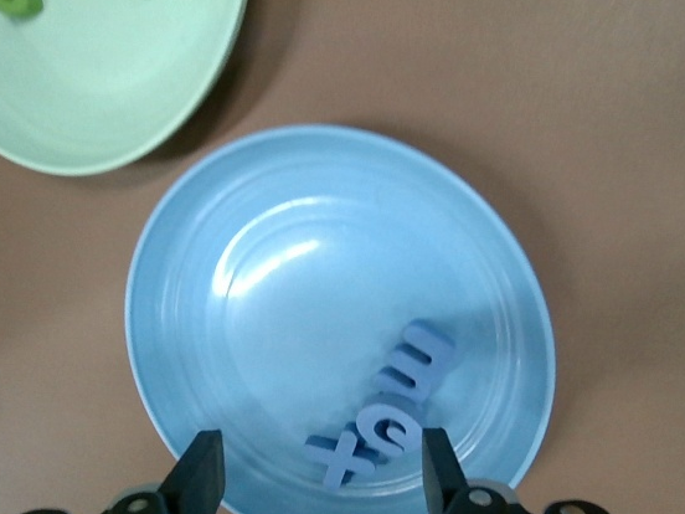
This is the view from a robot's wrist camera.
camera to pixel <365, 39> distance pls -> 20.6cm
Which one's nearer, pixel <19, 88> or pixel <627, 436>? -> pixel <627, 436>
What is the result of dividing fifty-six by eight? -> Fifty-six divided by eight is seven.
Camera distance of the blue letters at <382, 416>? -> 21.9cm
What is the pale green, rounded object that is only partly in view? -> It is a plate or shallow dish.
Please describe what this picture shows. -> The picture shows a blue plate holding several small blue character-shaped pieces on a brown surface, with part of a pale green dish at the upper left and the dark jaws of a gripper at the bottom edge.
